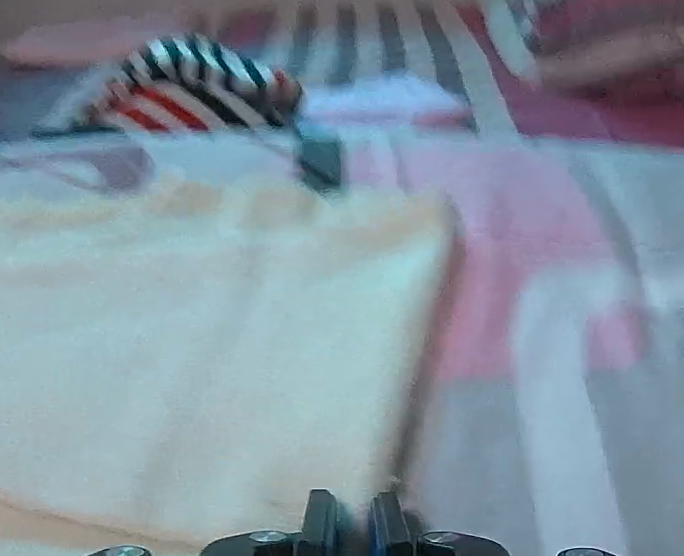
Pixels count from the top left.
Depth comparison between pixel (378, 148) and the garment near (50, 316): which is farther?
=> It's pixel (378, 148).
Estimate the real-world distance between the garment near (50, 316) and pixel (378, 148).
=> I get 19.0 centimetres.
Tell me how far into the scene pixel (667, 418) sits, measured from the camera.
=> I'd say 19.2 centimetres.
Pixel (183, 215) — depth?
=> It's roughly 29.0 centimetres from the lens.
From the camera, how far is pixel (108, 435)?
=> Approximately 19.0 centimetres.
